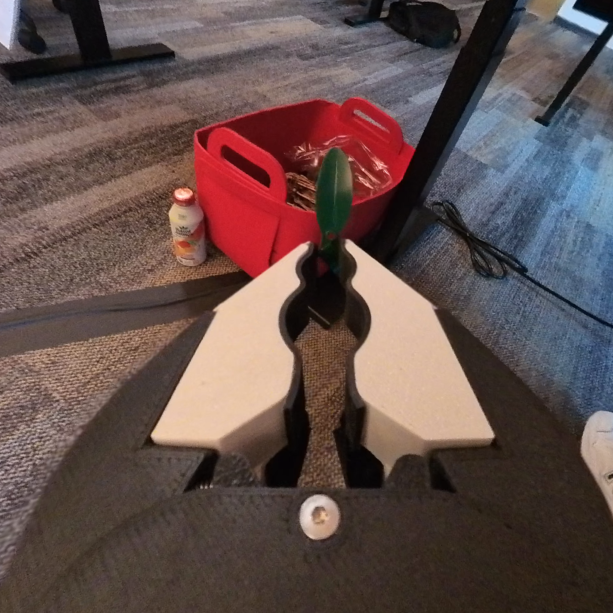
<question>Checking: how far is the green leaf at <334, 193> from my camera right now, in centimeters?</question>
<answer>13.7 centimetres</answer>
<question>Checking: how far is the point at <597, 283> from my camera right now, in centimeters?</question>
<answer>101.9 centimetres</answer>
<question>Checking: how far is the point at <263, 155> from my camera right now, in centimeters?</question>
<answer>53.8 centimetres</answer>
<question>Checking: how far is the point at <126, 370> from my camera right now, in centimeters?</question>
<answer>65.3 centimetres</answer>
